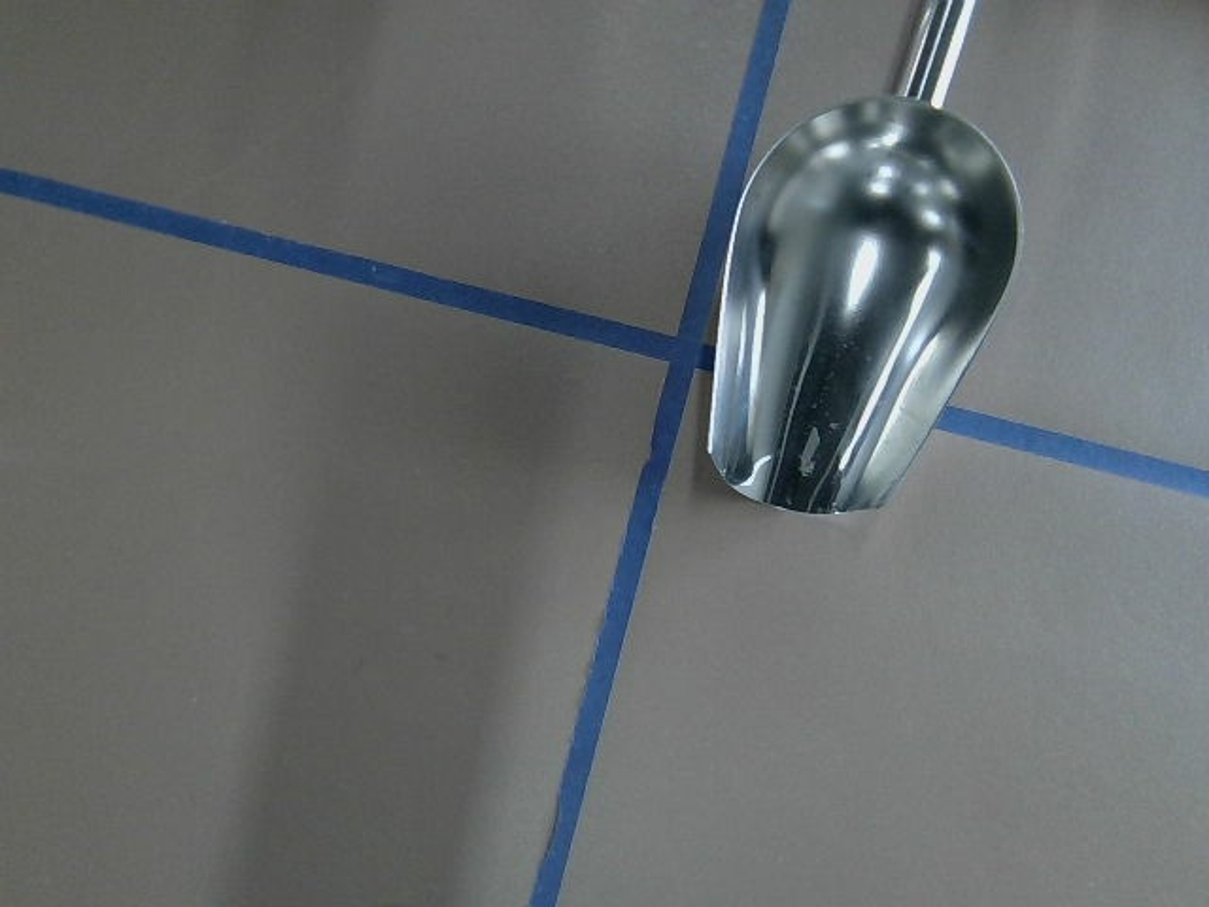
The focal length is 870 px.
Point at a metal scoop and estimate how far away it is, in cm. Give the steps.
Position in the image: (862, 324)
Endpoints: (735, 217), (1006, 287)
Size in pixels = √((1006 − 735)² + (287 − 217)²) = 280 px
Actual size ≈ 9.4 cm
Depth = focal length × actual size ÷ size in pixels = 870 × 9.4 ÷ 280 = 29.2 cm
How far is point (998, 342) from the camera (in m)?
0.332
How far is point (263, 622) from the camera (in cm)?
33.7
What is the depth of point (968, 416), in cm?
33.3
